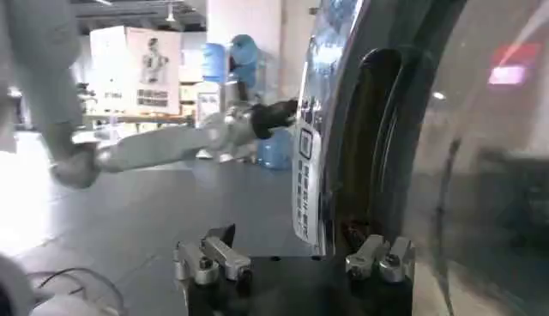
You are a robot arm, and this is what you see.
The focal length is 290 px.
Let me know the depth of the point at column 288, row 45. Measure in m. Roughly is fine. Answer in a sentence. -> In camera coordinates, the point at column 288, row 45 has a depth of 1.43 m.
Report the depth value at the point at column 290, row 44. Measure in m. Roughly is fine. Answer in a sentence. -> The z-distance from the camera to the point at column 290, row 44 is 1.43 m.
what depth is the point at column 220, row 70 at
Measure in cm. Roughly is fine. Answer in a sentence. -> From where the picture was taken, the point at column 220, row 70 is about 153 cm away.
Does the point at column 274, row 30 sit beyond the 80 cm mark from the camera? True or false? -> True.
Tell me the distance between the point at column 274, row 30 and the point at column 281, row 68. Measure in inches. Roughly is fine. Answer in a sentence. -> In the real scene, the point at column 274, row 30 and the point at column 281, row 68 are separated by 7 in, point to point.
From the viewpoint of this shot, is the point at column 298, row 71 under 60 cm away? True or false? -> False.
